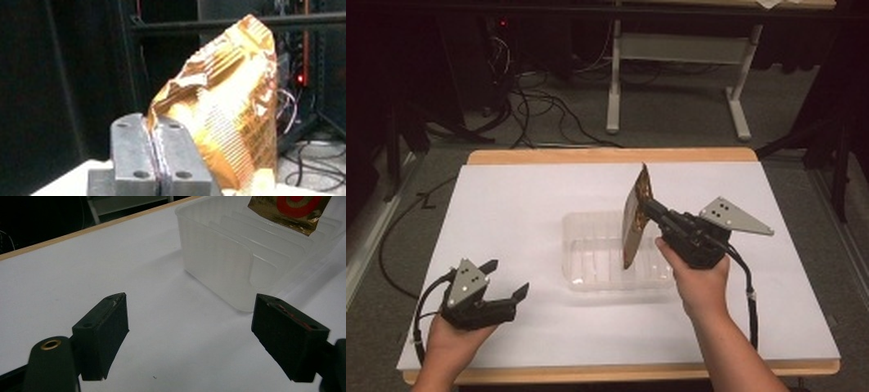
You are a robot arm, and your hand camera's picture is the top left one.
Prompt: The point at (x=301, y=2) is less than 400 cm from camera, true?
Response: Yes.

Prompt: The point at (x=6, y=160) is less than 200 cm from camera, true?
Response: Yes.

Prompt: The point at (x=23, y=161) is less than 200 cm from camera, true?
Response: Yes.

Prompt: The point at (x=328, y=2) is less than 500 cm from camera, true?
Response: Yes.

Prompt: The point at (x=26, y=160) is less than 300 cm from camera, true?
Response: Yes.

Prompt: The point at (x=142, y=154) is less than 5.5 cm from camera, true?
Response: No.

